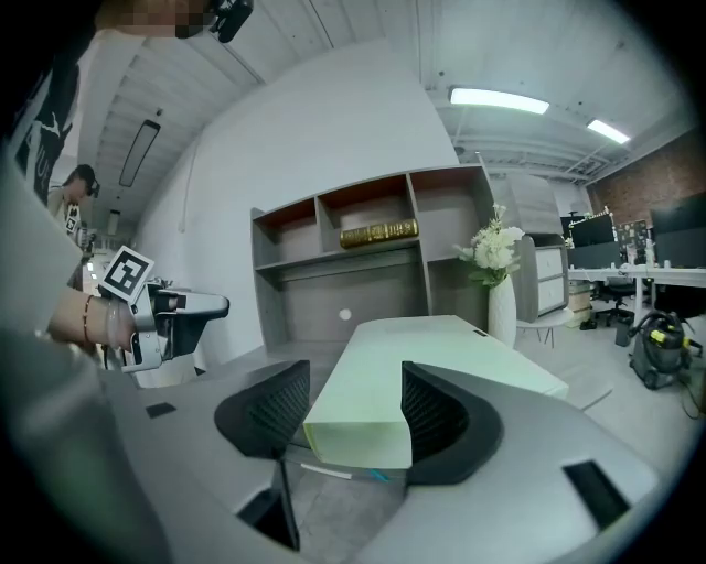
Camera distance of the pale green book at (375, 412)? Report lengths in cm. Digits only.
11.8
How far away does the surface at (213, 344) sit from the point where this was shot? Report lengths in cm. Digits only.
92.2
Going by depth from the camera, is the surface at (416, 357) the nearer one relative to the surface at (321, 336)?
yes
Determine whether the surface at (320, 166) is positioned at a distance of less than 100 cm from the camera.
yes
